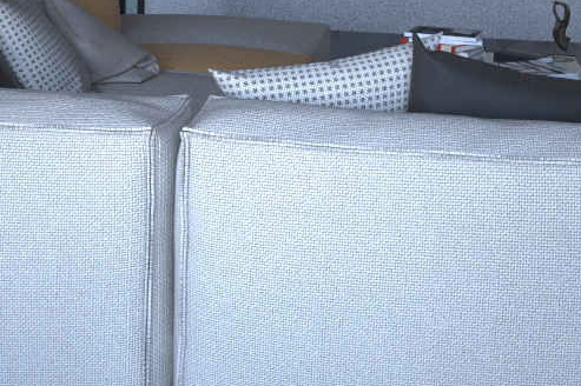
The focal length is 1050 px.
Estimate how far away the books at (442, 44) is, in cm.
384.3
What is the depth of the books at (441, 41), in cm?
385.7
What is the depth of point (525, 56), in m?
3.84
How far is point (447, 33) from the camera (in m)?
3.85
